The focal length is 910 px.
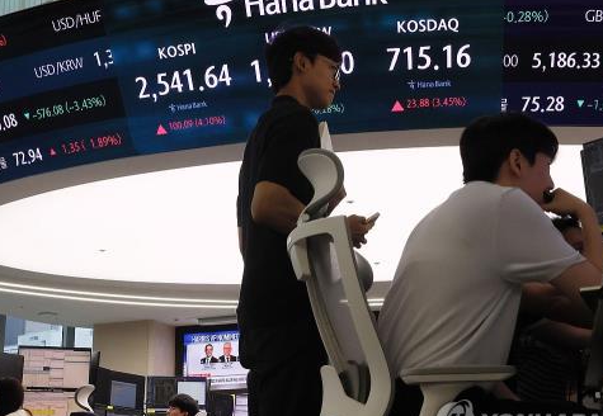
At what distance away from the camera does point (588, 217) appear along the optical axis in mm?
1896

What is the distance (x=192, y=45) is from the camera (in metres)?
4.84

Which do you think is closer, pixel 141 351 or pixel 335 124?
pixel 335 124

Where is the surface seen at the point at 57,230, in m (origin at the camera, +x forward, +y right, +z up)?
(7.21, -1.93, -0.18)

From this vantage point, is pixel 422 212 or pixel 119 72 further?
pixel 422 212

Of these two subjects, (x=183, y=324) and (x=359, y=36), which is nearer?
(x=359, y=36)

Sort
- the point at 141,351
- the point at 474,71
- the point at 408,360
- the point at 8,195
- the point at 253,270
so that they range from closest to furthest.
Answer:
the point at 408,360, the point at 253,270, the point at 474,71, the point at 8,195, the point at 141,351

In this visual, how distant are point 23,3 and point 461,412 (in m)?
4.74

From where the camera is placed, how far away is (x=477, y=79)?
465 centimetres

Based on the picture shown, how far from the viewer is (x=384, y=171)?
599cm

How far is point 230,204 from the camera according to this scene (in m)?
6.66

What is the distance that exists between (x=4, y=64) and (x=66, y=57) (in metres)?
0.43

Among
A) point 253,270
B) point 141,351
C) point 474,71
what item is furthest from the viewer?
point 141,351

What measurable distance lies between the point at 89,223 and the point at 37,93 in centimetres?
205

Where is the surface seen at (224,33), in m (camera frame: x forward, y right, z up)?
(4.78, -0.41, 0.92)

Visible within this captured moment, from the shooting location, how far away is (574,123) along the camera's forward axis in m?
4.63

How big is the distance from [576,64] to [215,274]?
16.1 ft

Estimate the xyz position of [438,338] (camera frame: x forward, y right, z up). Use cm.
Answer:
(150, 22, -21)

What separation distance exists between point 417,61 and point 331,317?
3.26 meters

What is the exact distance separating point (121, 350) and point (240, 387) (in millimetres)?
1609

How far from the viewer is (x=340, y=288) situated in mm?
1602

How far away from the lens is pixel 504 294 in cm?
152

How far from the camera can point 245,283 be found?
1963 millimetres
